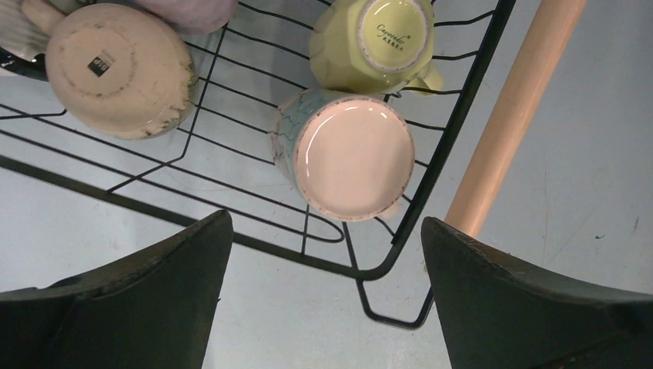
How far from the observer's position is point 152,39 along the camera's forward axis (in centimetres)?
23.6

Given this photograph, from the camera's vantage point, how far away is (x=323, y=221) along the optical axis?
0.371 meters

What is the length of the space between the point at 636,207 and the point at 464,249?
17.16 inches

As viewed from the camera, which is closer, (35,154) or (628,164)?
(35,154)

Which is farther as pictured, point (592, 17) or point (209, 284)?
point (592, 17)

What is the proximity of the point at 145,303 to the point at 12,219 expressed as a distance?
1.311ft

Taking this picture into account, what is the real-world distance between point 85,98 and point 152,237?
0.183 m

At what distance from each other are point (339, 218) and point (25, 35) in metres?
0.276

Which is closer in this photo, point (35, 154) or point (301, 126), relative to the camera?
point (301, 126)

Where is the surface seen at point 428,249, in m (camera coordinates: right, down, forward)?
(0.042, 0.027, 0.138)

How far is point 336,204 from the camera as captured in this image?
0.642 feet

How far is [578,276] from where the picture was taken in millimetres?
405

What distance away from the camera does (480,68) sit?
0.208 metres

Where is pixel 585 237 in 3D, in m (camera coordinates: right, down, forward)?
(0.311, 0.063, 0.395)

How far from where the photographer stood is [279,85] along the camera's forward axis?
33.6 cm

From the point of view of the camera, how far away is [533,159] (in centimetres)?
37.3

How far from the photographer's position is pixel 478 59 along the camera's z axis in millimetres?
208

